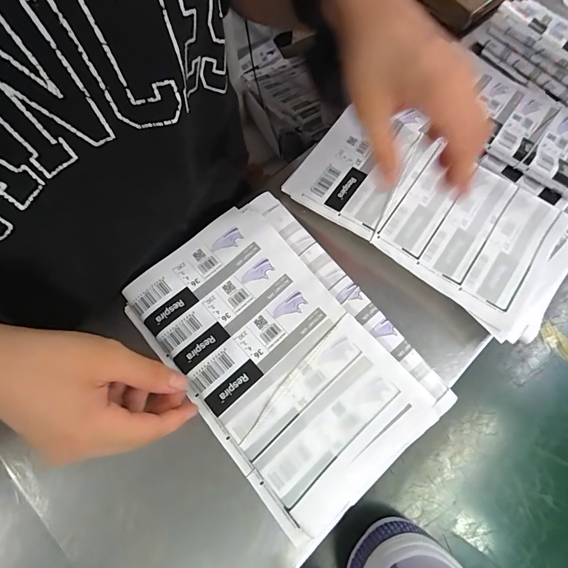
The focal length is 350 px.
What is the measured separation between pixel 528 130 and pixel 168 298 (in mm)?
433

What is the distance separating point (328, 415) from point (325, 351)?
0.051 meters

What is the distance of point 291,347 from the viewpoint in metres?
0.299

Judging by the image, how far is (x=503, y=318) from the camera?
0.304m

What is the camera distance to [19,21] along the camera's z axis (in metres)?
0.137

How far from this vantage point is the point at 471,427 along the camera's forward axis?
323 millimetres

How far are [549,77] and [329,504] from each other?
51.6 centimetres

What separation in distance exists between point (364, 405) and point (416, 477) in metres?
0.093

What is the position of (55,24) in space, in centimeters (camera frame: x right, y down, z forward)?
(-9.5, -10.8, 14.4)

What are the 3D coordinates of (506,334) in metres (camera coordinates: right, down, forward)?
(0.192, 0.044, 0.301)

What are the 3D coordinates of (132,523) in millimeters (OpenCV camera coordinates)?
(-116, 183, 266)

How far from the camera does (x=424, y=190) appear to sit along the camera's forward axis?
0.344m

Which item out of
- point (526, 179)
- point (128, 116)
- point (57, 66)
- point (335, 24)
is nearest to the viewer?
point (57, 66)

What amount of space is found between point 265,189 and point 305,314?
13.8 centimetres

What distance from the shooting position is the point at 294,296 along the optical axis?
310mm

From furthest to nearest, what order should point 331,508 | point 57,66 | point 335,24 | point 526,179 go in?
point 526,179 → point 331,508 → point 335,24 → point 57,66

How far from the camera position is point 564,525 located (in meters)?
0.308

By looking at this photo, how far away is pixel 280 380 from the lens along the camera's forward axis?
291mm

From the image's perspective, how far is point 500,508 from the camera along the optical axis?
30.9cm

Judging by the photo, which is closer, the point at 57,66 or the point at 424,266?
the point at 57,66

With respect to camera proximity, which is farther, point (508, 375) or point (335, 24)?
point (508, 375)

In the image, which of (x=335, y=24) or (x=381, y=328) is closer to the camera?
(x=335, y=24)

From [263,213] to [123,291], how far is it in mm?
147
